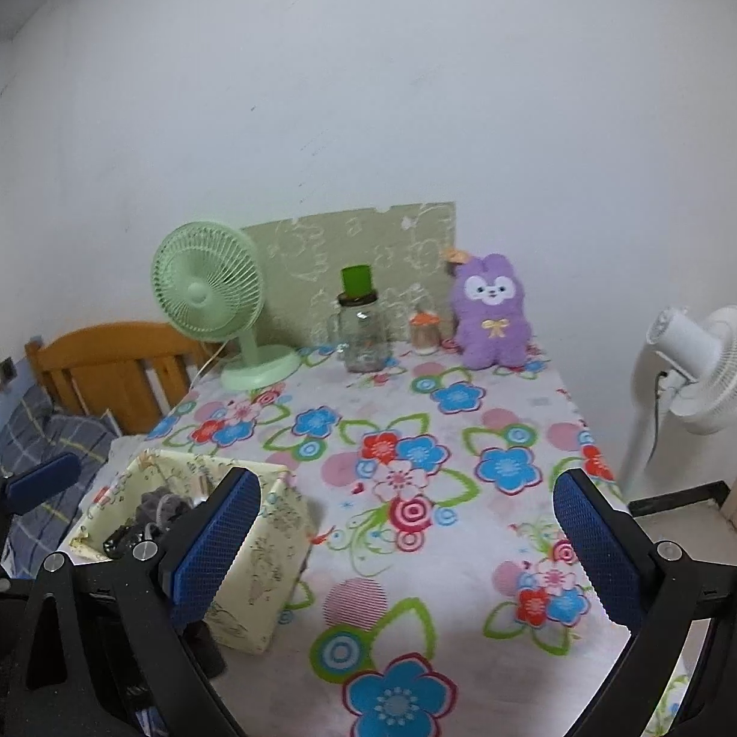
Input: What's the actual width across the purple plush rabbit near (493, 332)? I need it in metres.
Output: Probably around 0.120 metres.
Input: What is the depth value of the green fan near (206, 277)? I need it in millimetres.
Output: 509 millimetres or so.
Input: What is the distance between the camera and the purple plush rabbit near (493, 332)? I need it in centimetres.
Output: About 61.6 centimetres from the camera.
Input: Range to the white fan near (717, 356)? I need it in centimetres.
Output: About 53.7 centimetres.
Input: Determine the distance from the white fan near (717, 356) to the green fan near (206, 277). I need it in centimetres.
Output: My estimate is 93.4 centimetres.
